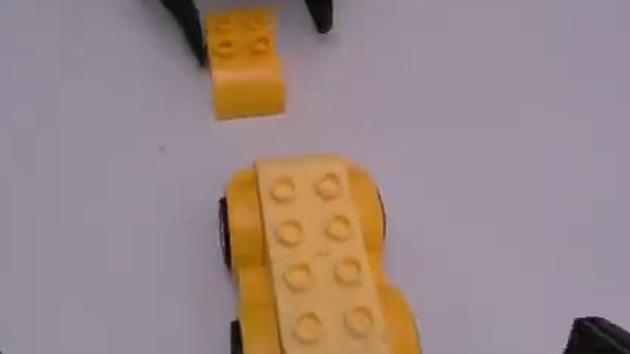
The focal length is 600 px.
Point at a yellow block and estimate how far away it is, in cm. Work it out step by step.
Position in the image: (244, 62)
Edges: (211, 67), (279, 59)
Span in pixels = sqrt((279 - 211)^2 + (67 - 59)^2) = 68 px
Physical span: about 3.1 cm
Distance = focal length * physical span / span in pixels = 600 * 3.1 / 68 = 27.4 cm
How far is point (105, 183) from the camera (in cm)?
24.8
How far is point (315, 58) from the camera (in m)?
0.30
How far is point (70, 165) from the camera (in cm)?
25.2
